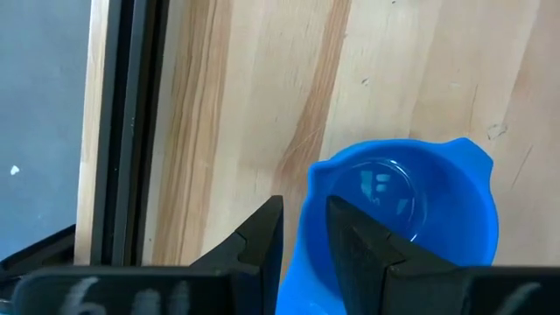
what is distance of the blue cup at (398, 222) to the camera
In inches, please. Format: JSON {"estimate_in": 5.9}
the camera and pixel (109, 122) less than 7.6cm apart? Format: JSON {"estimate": false}
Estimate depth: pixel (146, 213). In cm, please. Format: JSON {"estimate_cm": 17.3}
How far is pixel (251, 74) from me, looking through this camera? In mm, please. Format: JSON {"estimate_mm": 154}
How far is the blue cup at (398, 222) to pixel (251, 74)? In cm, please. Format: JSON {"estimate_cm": 11.2}
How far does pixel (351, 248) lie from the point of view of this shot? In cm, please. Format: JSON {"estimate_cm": 7.9}
